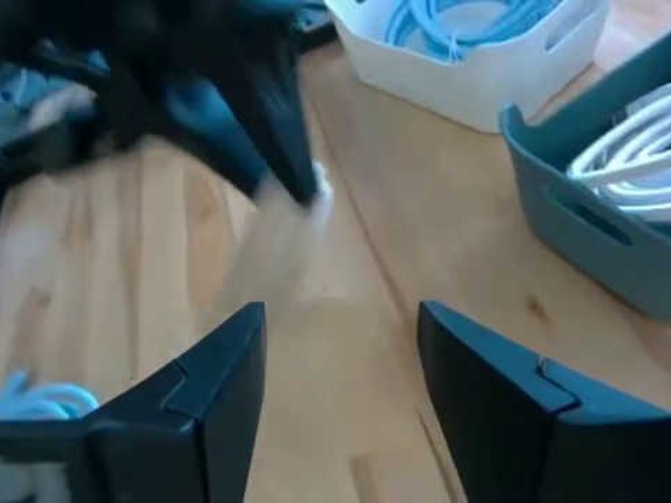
The z-distance from the camera to the surface at (x=448, y=45) is thirty-six centimetres.
The z-distance from the camera to the surface at (x=492, y=154) is thirty-four centimetres.
The z-distance from the camera to the surface at (x=607, y=197) is twenty-one centimetres.
The z-distance from the camera to the surface at (x=285, y=155) is seventeen centimetres.
The z-distance from the camera to the surface at (x=151, y=105) is seventeen centimetres.
The z-distance from the camera to the surface at (x=222, y=259) is thirty-five centimetres.
The camera depth at the surface at (x=220, y=400) is six centimetres.
